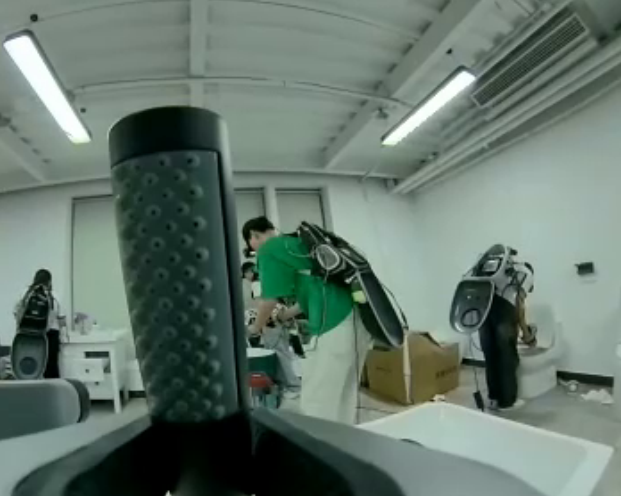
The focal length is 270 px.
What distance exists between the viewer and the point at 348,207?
4.040m

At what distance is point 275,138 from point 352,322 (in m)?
2.514

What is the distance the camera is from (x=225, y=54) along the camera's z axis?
72.60 inches

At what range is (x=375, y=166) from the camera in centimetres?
405.2

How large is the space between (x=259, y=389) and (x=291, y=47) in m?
2.734

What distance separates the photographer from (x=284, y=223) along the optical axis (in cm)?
376.6

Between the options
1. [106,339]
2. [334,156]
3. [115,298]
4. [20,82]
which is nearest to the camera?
[20,82]

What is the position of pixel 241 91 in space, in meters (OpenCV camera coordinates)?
(-0.547, -1.460, 2.296)

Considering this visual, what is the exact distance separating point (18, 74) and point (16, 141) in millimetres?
935

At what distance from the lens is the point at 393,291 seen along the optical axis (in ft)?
13.227

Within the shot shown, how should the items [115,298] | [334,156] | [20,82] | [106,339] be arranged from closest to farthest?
1. [20,82]
2. [106,339]
3. [115,298]
4. [334,156]

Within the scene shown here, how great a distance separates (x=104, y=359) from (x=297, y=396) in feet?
6.624

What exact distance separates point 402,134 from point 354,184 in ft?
4.426

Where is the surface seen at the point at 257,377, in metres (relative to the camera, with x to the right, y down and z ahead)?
(-0.380, 1.051, 2.021)

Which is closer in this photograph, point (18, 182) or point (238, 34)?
point (238, 34)

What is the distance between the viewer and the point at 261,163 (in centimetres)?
346.6

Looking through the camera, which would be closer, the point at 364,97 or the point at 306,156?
the point at 364,97

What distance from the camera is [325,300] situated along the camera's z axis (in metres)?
1.377

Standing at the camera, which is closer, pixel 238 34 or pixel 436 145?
pixel 238 34

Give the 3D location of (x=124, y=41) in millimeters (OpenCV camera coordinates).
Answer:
(-1182, -1561, 1387)

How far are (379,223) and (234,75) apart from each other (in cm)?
285.7

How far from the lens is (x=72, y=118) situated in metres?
1.465

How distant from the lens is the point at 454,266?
381.5 centimetres
